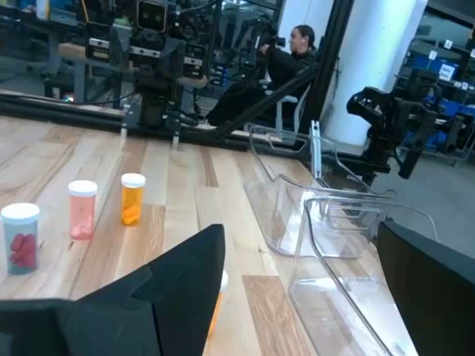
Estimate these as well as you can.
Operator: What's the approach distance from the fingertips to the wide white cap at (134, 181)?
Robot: 0.259 m.
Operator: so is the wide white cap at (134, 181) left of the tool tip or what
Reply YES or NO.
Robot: YES.
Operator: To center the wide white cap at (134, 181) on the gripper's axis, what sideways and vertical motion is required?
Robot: 0.173 m to the left; 0.074 m down.
